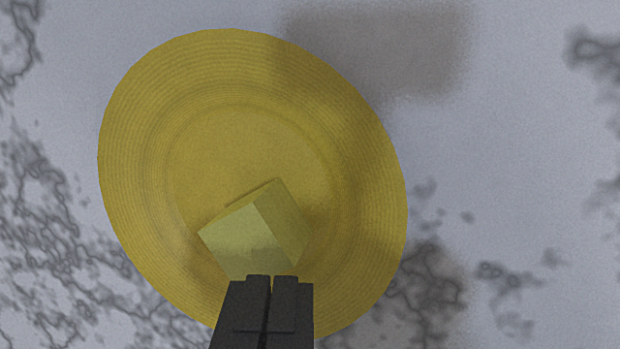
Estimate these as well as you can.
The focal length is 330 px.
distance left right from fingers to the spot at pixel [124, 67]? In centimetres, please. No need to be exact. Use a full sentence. With respect to the gripper tips, the lateral displacement of the spot at pixel [124, 67] is 7 cm to the left.
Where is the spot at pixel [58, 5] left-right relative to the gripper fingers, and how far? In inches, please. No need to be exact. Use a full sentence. The arm's lateral step to align the jaws with the spot at pixel [58, 5] is 4 in to the left.
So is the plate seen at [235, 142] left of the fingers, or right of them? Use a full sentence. Compared with the jaws, the plate seen at [235, 142] is off to the left.
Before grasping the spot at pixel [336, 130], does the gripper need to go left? No
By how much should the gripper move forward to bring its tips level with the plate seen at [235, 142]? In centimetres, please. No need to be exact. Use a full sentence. Along the gripper's pointing direction, the plate seen at [235, 142] lies ahead of the fingertips by 5 cm.
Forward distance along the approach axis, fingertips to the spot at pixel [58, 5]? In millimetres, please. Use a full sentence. Measured along the approach axis, the fingertips are short of the spot at pixel [58, 5] by 87 mm.
